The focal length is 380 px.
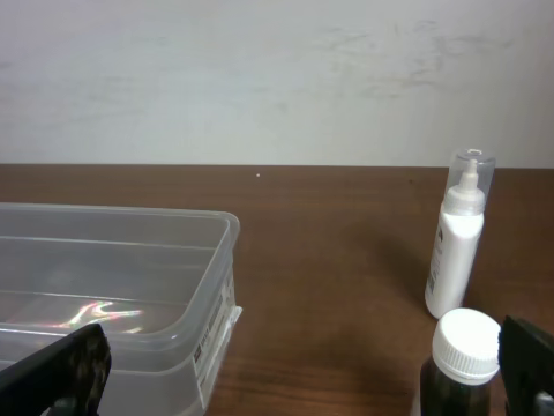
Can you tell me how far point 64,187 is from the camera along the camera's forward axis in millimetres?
596

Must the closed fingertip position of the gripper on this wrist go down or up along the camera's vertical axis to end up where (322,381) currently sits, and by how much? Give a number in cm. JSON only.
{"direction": "down", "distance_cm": 9.3}

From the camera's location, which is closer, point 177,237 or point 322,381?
point 322,381

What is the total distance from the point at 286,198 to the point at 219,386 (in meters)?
0.30

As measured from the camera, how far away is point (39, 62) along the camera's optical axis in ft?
1.99

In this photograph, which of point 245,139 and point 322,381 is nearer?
point 322,381

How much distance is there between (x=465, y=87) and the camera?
0.55 metres

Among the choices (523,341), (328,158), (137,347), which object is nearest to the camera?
(523,341)

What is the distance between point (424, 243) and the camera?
16.36 inches

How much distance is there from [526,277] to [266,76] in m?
0.43

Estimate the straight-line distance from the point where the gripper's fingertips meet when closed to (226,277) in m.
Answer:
0.19

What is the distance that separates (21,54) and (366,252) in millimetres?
617

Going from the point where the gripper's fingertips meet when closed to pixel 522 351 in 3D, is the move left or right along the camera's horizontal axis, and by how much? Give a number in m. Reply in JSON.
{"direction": "right", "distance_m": 0.049}

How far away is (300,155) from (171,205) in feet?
0.74

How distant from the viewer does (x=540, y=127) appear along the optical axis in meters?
0.56

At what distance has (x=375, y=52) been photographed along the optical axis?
54.0cm

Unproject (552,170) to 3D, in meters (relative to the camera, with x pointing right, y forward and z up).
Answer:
(0.435, 0.572, 0.059)

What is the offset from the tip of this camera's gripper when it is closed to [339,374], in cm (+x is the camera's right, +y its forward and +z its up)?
(4.4, 18.3, -9.0)

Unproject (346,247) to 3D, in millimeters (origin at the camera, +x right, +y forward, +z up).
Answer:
(78, 416, -44)

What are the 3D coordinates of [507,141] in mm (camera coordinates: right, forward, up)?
(363, 574, 105)

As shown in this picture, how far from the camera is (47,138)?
2.194 feet

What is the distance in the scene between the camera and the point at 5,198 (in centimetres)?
57.2

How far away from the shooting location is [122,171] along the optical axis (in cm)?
64.2

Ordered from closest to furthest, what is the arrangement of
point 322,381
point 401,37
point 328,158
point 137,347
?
point 137,347, point 322,381, point 401,37, point 328,158

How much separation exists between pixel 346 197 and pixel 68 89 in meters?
0.48

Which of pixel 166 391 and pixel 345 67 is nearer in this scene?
pixel 166 391

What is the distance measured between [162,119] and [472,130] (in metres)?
0.50
